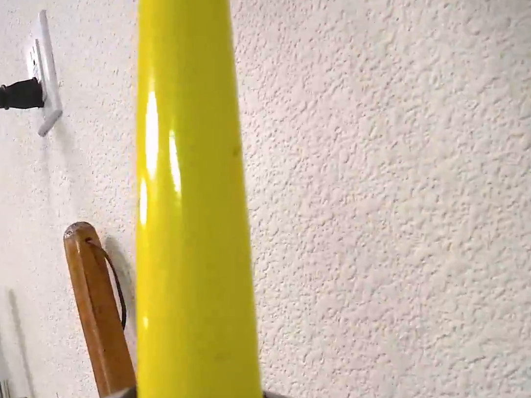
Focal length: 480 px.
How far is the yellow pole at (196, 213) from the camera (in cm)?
10.8
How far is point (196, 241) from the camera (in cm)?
10.0
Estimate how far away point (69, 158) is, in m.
0.461
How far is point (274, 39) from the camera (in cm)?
23.9
